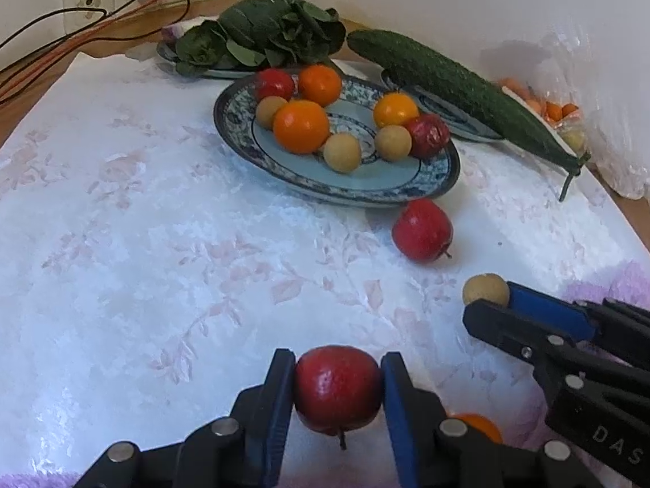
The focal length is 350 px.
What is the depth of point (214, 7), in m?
0.46
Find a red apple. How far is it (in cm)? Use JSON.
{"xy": [337, 379], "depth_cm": 10.1}
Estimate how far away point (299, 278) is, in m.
0.16
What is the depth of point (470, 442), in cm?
7.1
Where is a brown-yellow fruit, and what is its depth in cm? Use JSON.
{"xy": [391, 142], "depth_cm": 21.8}
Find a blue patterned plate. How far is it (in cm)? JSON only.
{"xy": [378, 184], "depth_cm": 21.3}
